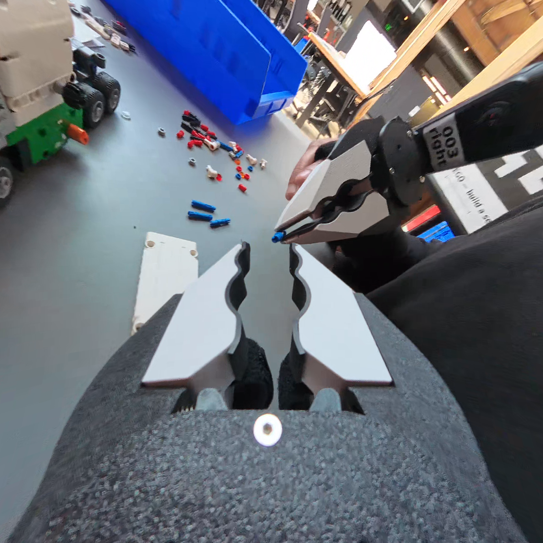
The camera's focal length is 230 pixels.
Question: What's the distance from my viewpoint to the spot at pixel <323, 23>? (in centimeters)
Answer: 302.8 centimeters

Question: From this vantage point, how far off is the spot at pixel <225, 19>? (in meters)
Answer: 0.279 meters

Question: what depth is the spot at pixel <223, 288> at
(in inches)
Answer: 3.8 inches

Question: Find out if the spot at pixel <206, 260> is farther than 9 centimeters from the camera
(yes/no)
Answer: yes

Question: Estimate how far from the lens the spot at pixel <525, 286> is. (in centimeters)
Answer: 17.8 centimeters

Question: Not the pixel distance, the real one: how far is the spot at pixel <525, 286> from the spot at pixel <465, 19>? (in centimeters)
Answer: 712.7 centimeters

